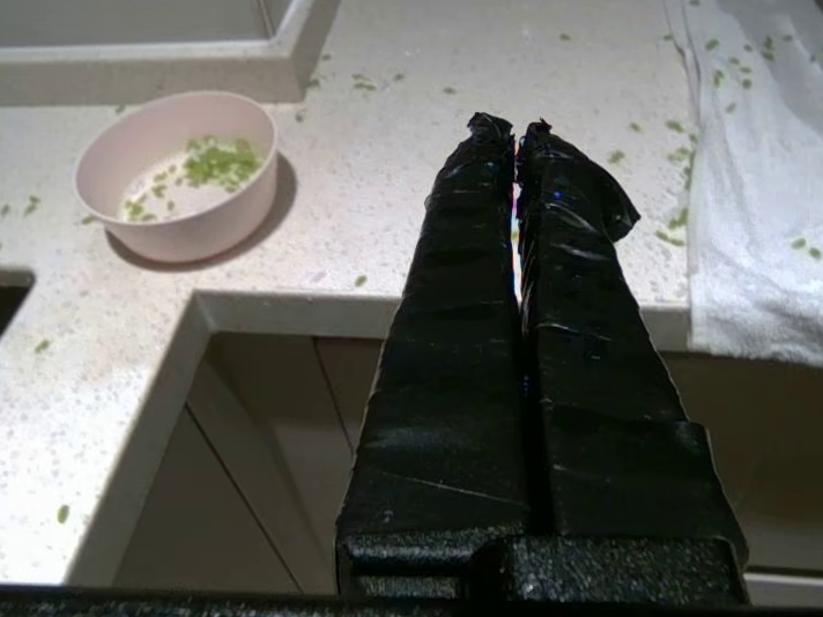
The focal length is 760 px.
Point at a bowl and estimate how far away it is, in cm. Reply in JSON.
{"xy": [169, 161], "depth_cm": 48.2}
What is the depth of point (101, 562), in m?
0.329
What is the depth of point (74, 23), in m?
0.526
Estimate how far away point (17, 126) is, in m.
0.540
